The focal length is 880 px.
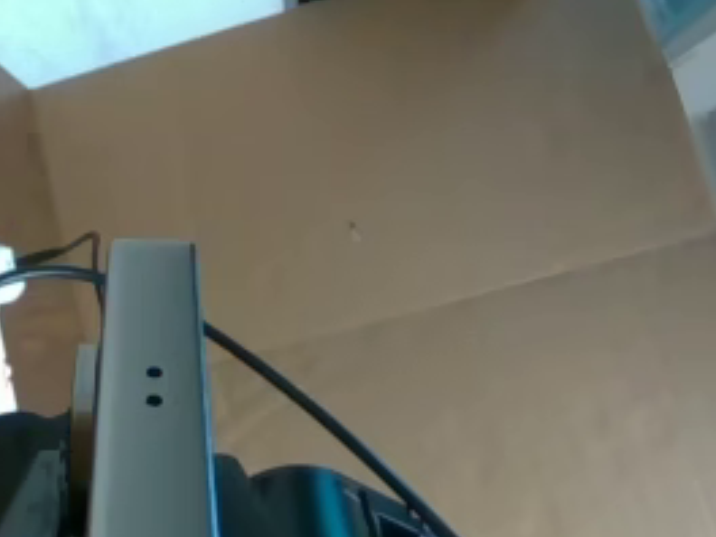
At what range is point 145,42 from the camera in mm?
1092

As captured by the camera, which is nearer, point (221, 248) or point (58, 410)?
point (58, 410)

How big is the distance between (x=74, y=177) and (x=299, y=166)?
29.5 cm

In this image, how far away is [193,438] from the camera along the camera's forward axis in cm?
8.3

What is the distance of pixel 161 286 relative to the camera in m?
0.101

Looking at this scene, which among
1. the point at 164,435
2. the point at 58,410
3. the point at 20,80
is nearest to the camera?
the point at 164,435

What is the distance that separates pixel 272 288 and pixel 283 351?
0.255ft

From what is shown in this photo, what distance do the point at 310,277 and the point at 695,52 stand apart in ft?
5.696

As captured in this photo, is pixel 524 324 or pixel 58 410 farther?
pixel 524 324

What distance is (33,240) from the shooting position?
992mm

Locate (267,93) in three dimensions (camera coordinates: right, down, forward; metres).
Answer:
(-0.117, -0.225, 1.125)

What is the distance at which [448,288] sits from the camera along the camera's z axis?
43.97 inches

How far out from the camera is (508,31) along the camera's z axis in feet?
3.703

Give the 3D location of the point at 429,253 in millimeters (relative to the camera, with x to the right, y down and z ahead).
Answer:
(81, -20, 1119)

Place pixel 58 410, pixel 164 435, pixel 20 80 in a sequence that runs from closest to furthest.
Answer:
pixel 164 435 < pixel 58 410 < pixel 20 80

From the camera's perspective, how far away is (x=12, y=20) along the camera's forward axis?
2.985 ft

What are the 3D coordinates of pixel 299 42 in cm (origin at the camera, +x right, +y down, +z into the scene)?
(-7.5, -29.2, 113.0)

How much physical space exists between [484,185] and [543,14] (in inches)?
8.82

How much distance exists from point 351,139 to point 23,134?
0.416m

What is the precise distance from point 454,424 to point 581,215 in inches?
11.39

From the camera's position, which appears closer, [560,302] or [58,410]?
[58,410]

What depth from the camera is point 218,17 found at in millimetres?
1097

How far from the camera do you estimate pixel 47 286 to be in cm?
95.6
